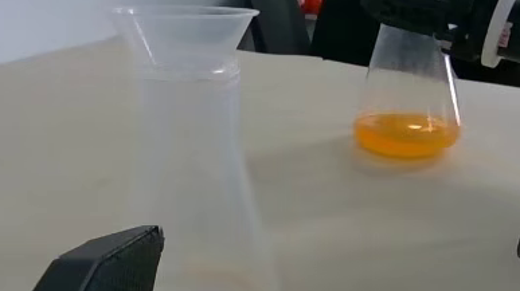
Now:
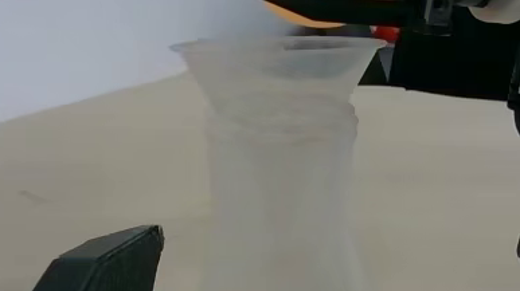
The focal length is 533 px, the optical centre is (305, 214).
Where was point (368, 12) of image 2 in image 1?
moved
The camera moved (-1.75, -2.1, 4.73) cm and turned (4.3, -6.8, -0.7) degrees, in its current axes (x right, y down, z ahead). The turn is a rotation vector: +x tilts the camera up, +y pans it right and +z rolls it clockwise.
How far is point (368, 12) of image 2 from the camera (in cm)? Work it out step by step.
Same point in image 1: it moved, so can't triangulate
Depth by eye ≈ 20.9 cm
